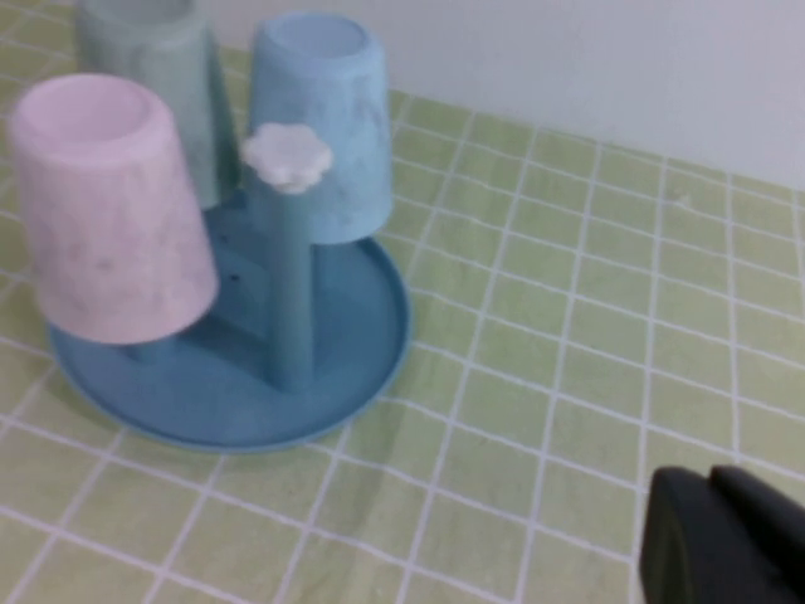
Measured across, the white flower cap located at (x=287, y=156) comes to 3.2 centimetres.
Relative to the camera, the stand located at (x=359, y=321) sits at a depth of 42.2 centimetres.
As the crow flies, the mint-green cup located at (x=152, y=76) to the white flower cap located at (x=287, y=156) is 8.5 centimetres.
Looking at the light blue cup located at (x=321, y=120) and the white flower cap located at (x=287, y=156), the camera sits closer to the white flower cap.
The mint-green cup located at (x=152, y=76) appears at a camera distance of 32.3 centimetres.
